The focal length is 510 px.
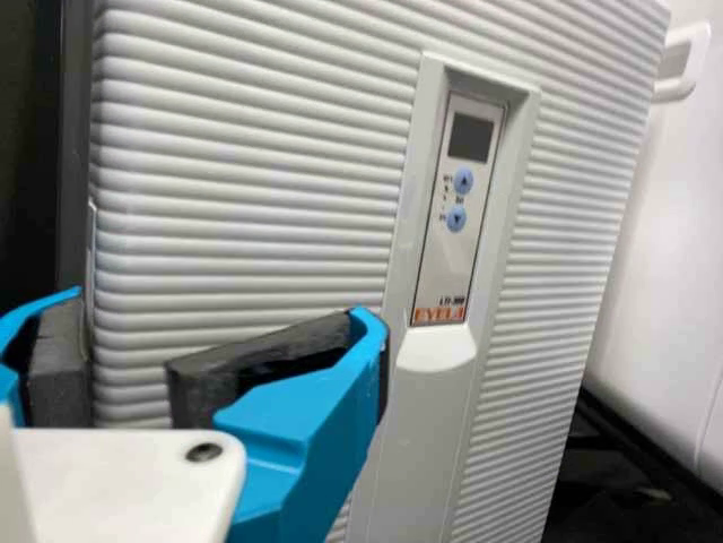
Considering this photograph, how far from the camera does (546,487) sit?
337 mm

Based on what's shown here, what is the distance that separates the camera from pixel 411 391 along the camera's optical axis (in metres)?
0.251

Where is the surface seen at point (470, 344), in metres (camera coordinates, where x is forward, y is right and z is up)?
(0.264, 0.058, -0.040)

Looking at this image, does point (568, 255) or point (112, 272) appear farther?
point (568, 255)

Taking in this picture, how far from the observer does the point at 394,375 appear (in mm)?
244

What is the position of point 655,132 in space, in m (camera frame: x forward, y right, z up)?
(0.328, 0.191, 0.086)

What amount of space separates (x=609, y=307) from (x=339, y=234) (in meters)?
0.234

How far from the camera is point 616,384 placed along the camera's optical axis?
0.345 m

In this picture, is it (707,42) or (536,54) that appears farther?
(707,42)

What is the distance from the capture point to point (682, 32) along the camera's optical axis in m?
0.314

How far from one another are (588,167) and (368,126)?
14.2 centimetres

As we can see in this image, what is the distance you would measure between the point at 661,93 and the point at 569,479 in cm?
32.6

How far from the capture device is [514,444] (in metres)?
0.306

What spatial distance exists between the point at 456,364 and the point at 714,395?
0.489 ft

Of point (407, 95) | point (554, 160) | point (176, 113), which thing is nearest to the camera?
point (176, 113)

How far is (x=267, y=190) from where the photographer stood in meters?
0.189

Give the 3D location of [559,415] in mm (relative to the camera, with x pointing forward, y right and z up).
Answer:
(324, 128, -94)

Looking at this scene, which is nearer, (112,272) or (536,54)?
(112,272)

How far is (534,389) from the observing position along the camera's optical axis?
0.303 metres

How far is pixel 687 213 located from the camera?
0.305 meters

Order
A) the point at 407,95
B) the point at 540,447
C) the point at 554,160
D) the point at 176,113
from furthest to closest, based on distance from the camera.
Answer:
the point at 540,447
the point at 554,160
the point at 407,95
the point at 176,113

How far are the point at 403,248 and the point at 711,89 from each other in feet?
0.717

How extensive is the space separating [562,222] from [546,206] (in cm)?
1.7
